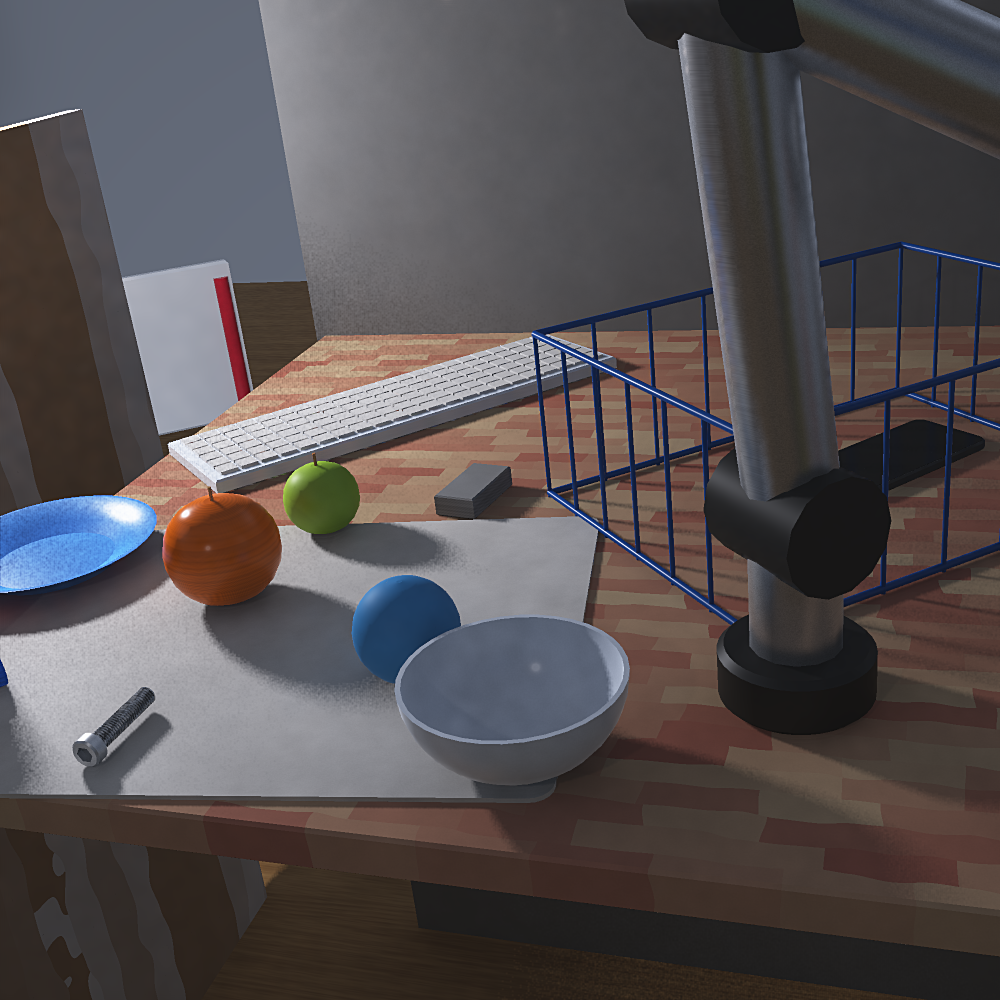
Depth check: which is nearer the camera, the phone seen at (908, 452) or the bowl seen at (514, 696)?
The bowl, I think.
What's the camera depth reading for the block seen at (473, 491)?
Close to 98.2 cm.
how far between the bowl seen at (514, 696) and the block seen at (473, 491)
~29.0 cm
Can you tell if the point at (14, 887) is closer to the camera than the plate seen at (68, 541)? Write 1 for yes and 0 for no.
0
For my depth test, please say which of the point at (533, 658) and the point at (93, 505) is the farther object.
The point at (93, 505), I'd say.
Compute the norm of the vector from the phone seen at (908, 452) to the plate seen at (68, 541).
67.9 cm
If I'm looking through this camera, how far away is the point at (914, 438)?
101.0 cm or so.
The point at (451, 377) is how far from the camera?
Somewhere near 125.0 cm.
